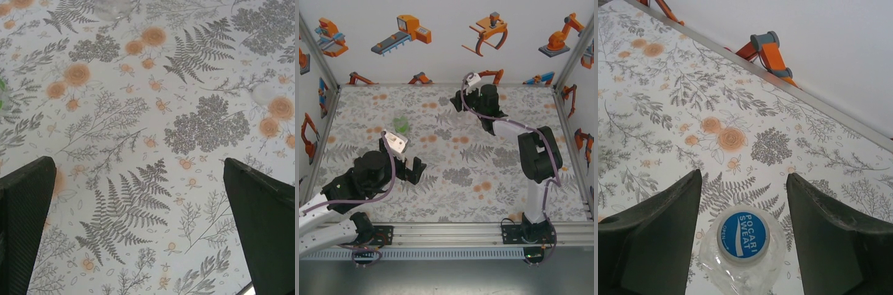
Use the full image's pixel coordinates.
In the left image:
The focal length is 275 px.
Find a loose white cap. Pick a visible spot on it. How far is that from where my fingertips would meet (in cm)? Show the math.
Where the fingertips would meet: pixel (138, 162), depth: about 14.9 cm
Loose white cap: pixel (263, 94), depth: about 43.3 cm
Forward = object depth - fingertip depth = 43.3 - 14.9 = 28.4 cm
Right of the fingertips: about 20.1 cm
Down from the fingertips: about -7.2 cm
Distance = sqrt(forward^2 + right^2 + down^2) = sqrt(28.4^2 + 20.1^2 + (-7.2)^2) = 35.5 cm
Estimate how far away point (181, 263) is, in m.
0.343
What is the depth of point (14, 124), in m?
0.408
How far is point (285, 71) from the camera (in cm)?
44.9
